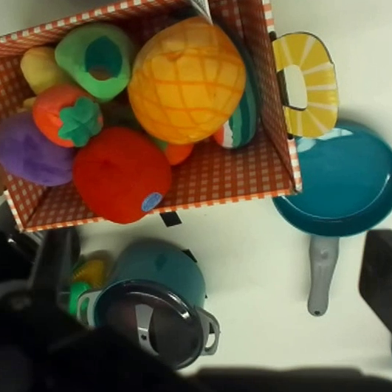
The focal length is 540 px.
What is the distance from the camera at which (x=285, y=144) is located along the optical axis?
45.5 centimetres

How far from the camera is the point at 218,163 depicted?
0.51m

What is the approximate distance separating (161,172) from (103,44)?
112mm

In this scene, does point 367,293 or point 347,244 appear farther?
point 347,244

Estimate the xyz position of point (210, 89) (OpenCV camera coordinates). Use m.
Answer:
(0.009, -0.076, 0.390)

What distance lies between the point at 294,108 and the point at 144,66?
0.389ft

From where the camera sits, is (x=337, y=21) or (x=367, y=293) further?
(x=337, y=21)

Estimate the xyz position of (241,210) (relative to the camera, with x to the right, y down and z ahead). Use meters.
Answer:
(0.046, 0.014, 0.581)

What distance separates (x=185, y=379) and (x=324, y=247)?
1.603 ft

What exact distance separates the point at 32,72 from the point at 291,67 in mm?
226

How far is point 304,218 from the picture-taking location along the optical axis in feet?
1.85

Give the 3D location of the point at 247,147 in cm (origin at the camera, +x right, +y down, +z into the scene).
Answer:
(4.6, -4.5, 51.5)

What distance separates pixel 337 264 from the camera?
1.974 ft

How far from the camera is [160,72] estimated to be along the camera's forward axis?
15.27 inches

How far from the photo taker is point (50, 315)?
0.358 feet

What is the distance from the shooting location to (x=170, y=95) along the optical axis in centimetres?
39.1

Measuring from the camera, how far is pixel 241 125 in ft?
1.59

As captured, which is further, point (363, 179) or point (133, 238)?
point (133, 238)

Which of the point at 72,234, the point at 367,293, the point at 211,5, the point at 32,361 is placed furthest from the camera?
the point at 72,234

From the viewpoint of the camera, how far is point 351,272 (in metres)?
0.60

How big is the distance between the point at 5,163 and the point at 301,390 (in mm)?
403

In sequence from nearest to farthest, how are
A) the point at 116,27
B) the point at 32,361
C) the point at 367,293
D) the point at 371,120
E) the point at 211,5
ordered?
the point at 32,361 → the point at 367,293 → the point at 116,27 → the point at 211,5 → the point at 371,120
